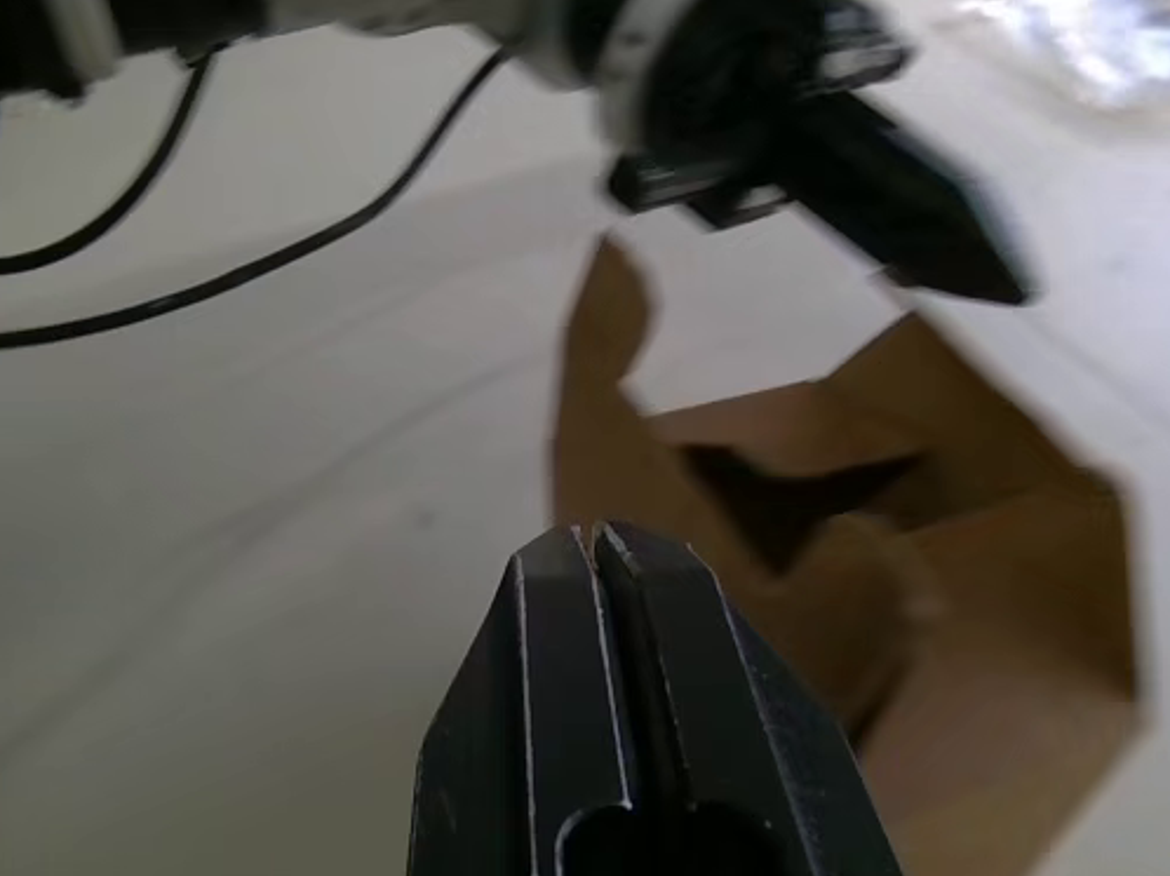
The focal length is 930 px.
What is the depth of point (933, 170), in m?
0.21
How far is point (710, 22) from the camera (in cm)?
21.6
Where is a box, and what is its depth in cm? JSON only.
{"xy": [886, 567], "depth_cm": 11.0}
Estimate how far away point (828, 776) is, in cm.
6.3
